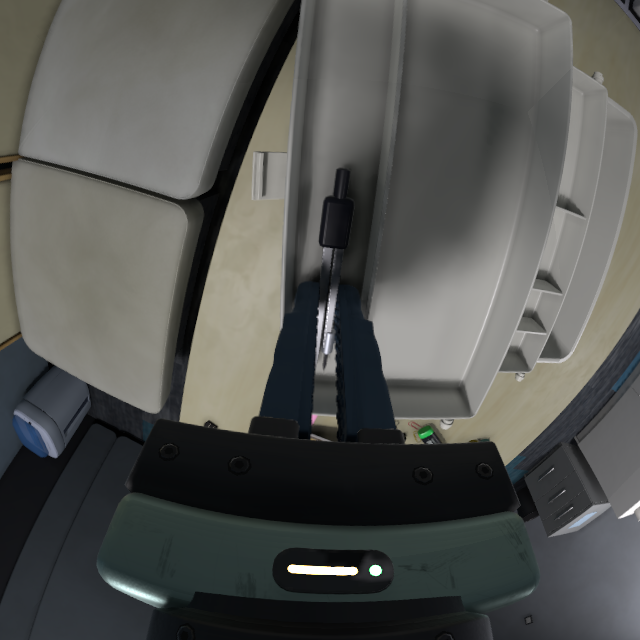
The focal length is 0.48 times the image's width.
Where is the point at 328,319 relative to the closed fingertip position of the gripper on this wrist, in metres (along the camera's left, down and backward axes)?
(-0.001, 0.012, 0.001)

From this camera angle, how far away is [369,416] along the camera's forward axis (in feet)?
0.268

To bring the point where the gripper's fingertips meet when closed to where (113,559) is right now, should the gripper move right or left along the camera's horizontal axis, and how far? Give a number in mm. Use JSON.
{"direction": "left", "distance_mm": 37}

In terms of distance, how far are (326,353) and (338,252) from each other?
0.061 meters

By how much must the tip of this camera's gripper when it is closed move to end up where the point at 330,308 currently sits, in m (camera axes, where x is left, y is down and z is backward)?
(-0.002, 0.006, 0.004)

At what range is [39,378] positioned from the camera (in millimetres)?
1320

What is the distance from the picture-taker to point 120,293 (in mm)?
733

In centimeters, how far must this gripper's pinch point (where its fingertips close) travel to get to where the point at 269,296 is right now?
17.8

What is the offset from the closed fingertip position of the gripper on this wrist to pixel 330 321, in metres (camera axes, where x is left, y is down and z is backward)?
(-0.002, 0.013, 0.000)

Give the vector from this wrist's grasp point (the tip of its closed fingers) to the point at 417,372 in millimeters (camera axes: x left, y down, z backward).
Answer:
(-61, 48, -29)

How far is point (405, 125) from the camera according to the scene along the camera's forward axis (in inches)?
4.87

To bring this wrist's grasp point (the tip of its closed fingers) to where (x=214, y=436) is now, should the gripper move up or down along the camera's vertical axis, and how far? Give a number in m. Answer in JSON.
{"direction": "down", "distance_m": 0.037}

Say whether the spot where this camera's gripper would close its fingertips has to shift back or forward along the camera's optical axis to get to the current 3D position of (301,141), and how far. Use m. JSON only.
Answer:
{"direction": "back", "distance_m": 0.040}

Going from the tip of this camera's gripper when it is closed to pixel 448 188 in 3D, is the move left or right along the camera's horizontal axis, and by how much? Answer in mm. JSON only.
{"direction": "right", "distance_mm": 62}

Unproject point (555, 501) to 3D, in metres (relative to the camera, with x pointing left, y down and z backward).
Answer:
(-1.679, 1.294, -1.462)

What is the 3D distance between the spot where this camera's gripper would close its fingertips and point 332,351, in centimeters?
3.4

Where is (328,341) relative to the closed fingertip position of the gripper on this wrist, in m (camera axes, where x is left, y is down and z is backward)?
(-0.001, 0.025, -0.006)

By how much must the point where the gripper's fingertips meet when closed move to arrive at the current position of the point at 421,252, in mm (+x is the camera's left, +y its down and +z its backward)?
(-50, -24, 12)
